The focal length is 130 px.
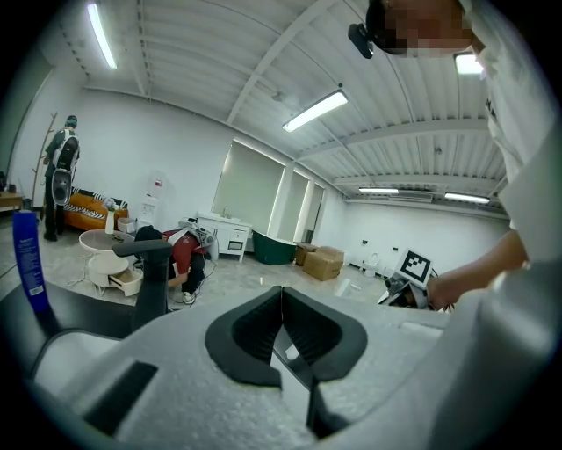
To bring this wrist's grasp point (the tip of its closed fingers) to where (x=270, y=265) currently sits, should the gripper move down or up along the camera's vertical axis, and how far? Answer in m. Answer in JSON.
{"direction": "down", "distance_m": 0.940}

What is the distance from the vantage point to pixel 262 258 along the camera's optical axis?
9.423ft

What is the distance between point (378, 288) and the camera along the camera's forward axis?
2.77 meters

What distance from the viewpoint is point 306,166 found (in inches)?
140.78

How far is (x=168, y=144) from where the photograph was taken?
1893 millimetres

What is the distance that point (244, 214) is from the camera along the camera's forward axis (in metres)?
3.16

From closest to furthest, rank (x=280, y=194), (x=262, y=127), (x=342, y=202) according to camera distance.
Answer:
(x=262, y=127)
(x=280, y=194)
(x=342, y=202)

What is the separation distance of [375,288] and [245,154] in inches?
182.00

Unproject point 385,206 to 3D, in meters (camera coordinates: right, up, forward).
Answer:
(3.662, 0.545, 3.928)

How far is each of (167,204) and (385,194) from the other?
6109 mm

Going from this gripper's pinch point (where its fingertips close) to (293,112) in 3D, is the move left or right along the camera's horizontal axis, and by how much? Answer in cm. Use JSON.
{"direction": "right", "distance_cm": 21.3}

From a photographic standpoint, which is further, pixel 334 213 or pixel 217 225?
pixel 334 213

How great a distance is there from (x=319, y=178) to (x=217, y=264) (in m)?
3.96

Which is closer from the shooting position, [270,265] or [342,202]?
[270,265]

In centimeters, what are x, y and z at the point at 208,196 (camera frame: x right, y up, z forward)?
(-154.1, 53.6, 258.4)

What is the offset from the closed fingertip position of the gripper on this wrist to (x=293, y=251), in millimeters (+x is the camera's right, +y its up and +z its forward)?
(308, -714, 3198)

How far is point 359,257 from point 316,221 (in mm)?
2148

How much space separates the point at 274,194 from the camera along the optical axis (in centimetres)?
356.0

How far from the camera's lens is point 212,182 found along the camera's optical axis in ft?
8.46

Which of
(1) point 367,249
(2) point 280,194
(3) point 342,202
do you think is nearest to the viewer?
(2) point 280,194

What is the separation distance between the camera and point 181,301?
104.0cm

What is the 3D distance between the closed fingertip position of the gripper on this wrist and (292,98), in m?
2.51

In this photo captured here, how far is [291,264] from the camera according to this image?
327.9 centimetres

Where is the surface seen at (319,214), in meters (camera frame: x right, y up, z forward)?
(1.362, 0.244, 4.654)

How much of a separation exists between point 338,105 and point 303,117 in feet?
1.84

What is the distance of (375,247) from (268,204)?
3971 millimetres

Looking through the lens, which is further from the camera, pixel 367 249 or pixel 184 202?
pixel 367 249
